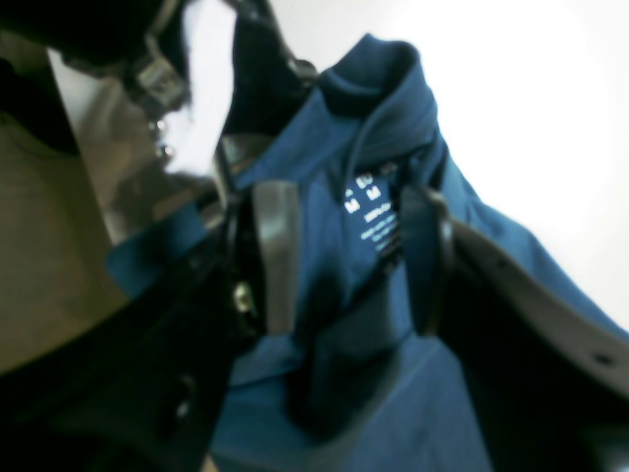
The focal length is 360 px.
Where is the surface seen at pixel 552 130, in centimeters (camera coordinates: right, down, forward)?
(13.3, -5.9, 18.9)

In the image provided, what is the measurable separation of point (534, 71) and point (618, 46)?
0.052 metres

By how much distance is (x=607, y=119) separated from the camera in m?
0.187

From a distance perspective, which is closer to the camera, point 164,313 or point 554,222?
point 164,313

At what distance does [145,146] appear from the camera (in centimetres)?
21.0

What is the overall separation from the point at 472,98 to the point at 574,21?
0.246ft

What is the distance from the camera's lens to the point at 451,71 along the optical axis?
0.631ft

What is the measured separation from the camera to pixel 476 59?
192 millimetres

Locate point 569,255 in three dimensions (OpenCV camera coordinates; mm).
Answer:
(144, 11, 189)

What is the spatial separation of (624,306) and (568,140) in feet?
0.327

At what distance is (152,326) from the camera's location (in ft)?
0.216

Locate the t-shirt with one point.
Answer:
[387, 131]

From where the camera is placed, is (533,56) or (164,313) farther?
(533,56)

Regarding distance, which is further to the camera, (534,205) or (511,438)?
(534,205)

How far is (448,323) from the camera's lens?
0.085 meters

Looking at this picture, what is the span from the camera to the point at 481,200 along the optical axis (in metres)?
0.189

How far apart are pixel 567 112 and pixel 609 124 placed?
0.083ft

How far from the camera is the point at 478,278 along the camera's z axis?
7.3cm
